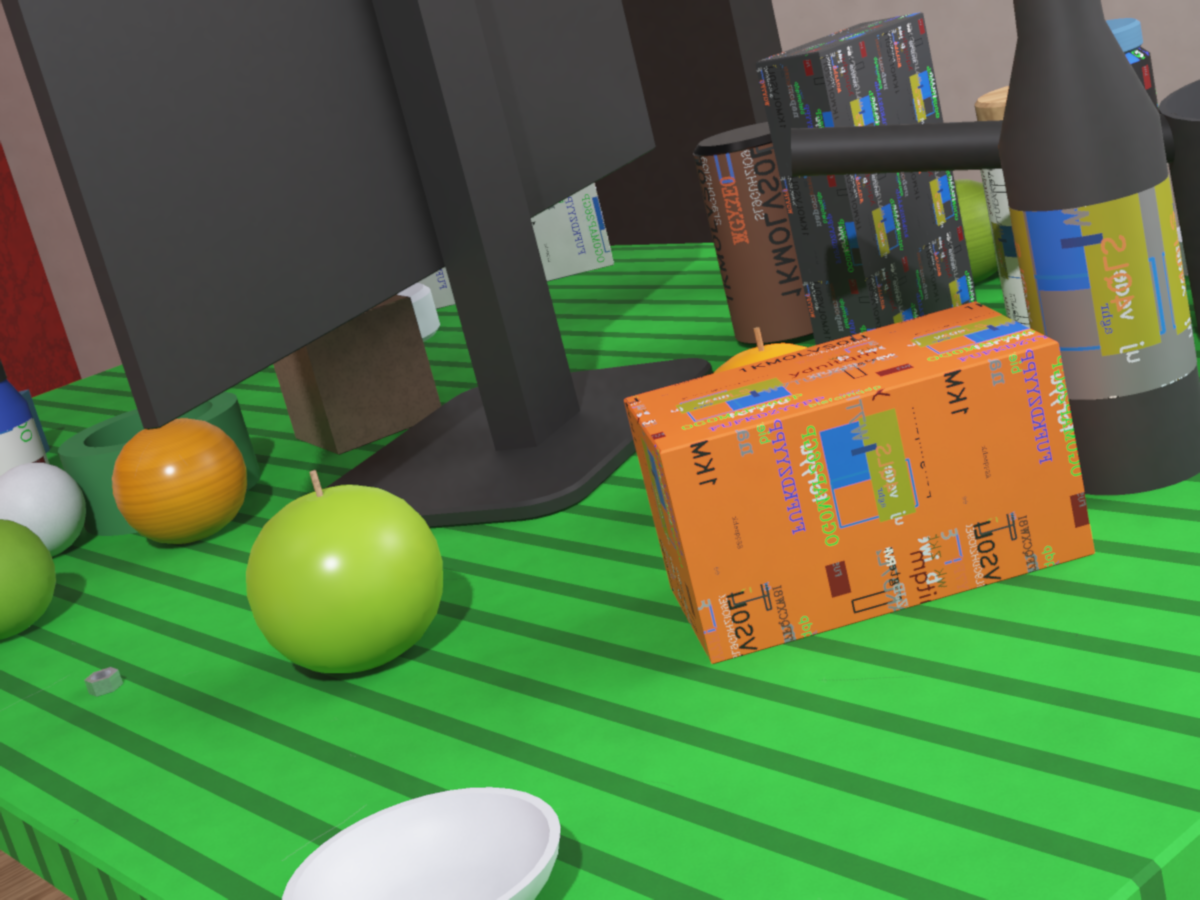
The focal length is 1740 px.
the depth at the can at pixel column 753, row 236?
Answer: About 99.4 centimetres.
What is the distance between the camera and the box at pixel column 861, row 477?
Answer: About 61.0 centimetres.
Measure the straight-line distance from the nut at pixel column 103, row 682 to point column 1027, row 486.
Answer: About 39.2 centimetres.
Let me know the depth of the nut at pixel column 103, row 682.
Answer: About 74.0 centimetres.
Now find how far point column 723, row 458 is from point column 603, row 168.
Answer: About 49.6 centimetres.
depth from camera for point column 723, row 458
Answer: About 60.1 centimetres.
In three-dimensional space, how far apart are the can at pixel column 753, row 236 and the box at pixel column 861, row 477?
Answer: About 40.6 centimetres.
